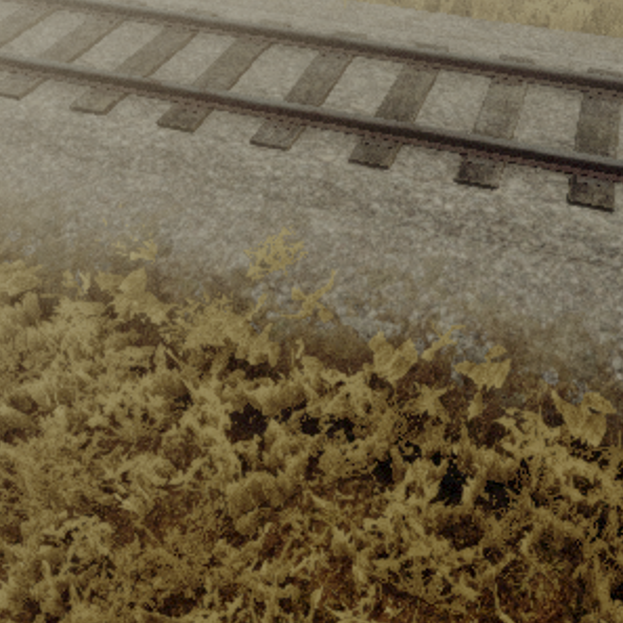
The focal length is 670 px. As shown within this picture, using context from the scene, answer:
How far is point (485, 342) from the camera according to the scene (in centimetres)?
538

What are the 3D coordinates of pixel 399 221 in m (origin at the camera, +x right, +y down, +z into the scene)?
(0.83, -0.85, 6.17)

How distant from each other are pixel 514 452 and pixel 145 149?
4692 mm

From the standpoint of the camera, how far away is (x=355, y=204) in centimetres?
632

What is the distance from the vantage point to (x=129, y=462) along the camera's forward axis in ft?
16.9

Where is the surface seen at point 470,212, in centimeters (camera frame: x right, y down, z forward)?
(148, -91, 602)

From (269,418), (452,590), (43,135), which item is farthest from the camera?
(43,135)

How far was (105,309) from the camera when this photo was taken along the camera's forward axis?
6.40 meters

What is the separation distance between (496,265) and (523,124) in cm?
198

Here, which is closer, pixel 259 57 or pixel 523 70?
pixel 523 70

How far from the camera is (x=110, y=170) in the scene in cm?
706

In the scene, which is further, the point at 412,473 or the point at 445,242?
the point at 445,242

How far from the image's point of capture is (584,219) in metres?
5.77

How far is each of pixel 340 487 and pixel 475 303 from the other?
5.73 ft

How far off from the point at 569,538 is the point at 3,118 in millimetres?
6898

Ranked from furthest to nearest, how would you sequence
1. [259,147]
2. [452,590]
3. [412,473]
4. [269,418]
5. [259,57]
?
1. [259,57]
2. [259,147]
3. [269,418]
4. [412,473]
5. [452,590]

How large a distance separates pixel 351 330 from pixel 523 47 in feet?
16.1

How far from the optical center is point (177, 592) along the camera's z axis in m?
4.88

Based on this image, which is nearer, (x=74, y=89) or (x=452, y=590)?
(x=452, y=590)

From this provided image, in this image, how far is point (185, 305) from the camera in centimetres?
615

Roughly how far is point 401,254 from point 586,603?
9.55ft

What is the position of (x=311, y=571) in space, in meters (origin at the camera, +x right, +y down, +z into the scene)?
(0.05, 1.68, 4.96)

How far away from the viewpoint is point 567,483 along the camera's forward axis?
4811 mm
